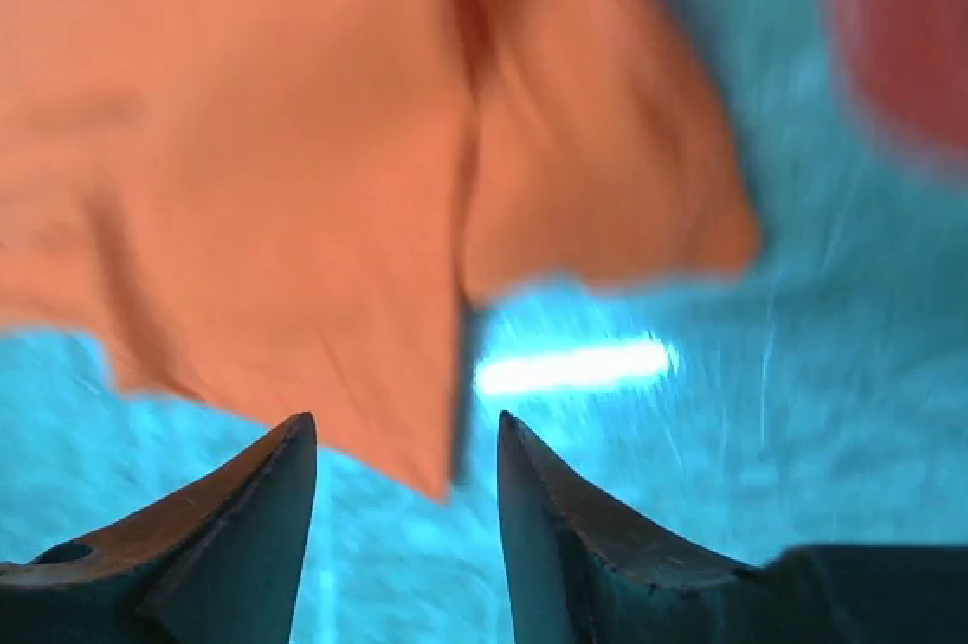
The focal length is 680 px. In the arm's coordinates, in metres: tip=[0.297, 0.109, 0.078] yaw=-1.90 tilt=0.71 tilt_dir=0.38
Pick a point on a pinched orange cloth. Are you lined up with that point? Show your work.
Pinched orange cloth: pixel (250, 160)
Going straight down, the gripper lands at: (525, 339)
Offset right in the picture ≈ -0.099 m
Offset up in the picture ≈ 0.050 m
Picture right, in the arm's axes = (cos(yaw), sin(yaw)) = (cos(-1.90), sin(-1.90)) = (-0.323, -0.946)
Picture up, in the arm's axes = (-sin(yaw), cos(yaw)) = (0.946, -0.323)
Move = offset right · picture right + offset up · picture up = -0.099 · (-0.323, -0.946) + 0.050 · (0.946, -0.323) = (0.079, 0.078) m
New position = tip + move = (0.297, 0.109) + (0.079, 0.078) = (0.376, 0.187) m
Length of the move = √(0.079² + 0.078²) = 0.111 m
Lined up (within 0.02 m)? 0.111 ≥ 0.02, so no
